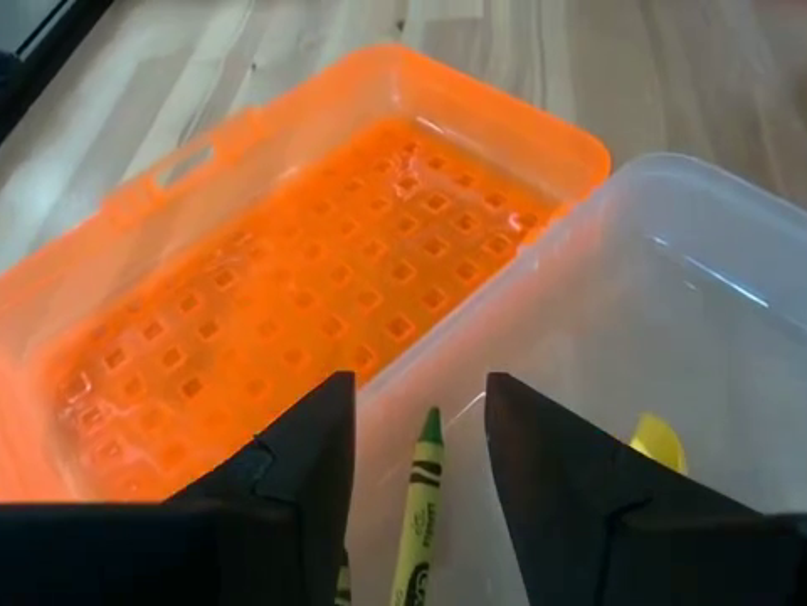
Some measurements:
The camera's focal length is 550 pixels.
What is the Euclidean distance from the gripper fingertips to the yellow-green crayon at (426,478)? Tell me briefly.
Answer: 5.5 centimetres, roughly.
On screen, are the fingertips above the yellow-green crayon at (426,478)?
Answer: Yes.
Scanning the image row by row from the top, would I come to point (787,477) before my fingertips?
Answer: No.
